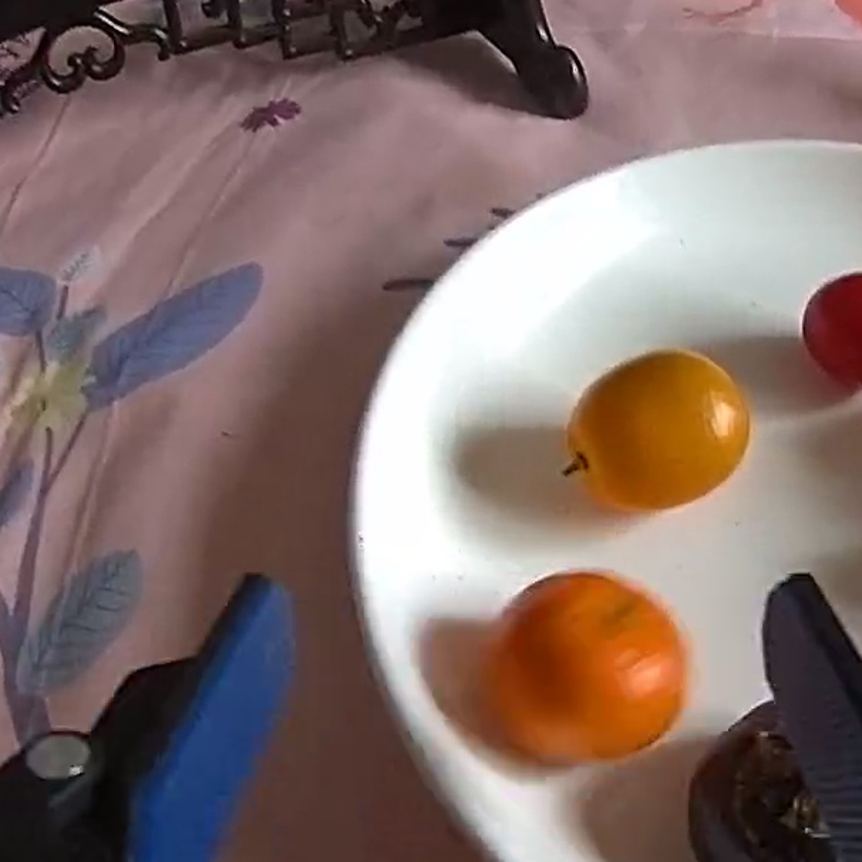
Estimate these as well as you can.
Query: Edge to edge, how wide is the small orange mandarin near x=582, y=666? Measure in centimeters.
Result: 3.5 cm.
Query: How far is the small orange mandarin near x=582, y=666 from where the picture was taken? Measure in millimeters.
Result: 141 mm.
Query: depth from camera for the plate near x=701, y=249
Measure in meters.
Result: 0.255 m.
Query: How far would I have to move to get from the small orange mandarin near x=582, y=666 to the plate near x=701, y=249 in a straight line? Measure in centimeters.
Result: 14.8 cm.
